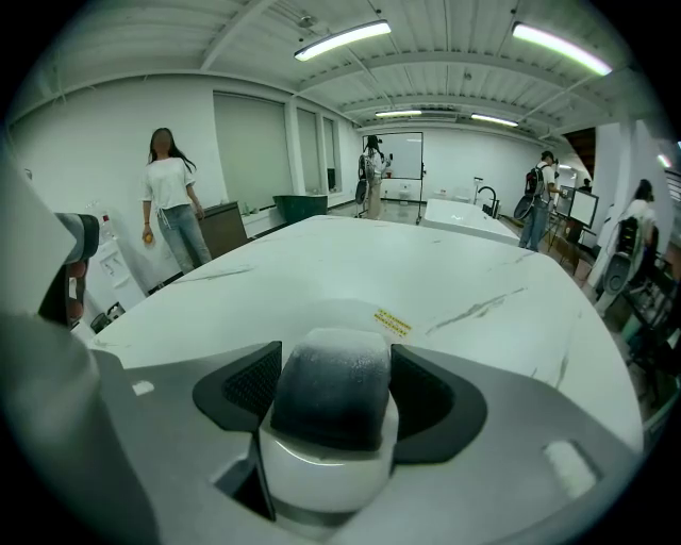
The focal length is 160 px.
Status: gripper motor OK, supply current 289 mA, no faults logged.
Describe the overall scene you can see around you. I see a white, marble-patterned surface in front of me in a bright room with white walls and long ceiling lights. Several people are standing around the room, some of them wearing backpacks. There is a framed white board at the far end and a white basin with a dark faucet beyond the table.
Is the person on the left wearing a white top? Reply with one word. Yes
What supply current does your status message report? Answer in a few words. 289 mA
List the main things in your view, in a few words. Table, people, backpacks, sink, faucet, white boards, ceiling lights
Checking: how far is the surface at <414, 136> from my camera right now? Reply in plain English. 2.27 meters or so.
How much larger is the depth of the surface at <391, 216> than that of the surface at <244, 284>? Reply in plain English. 3.11 meters.
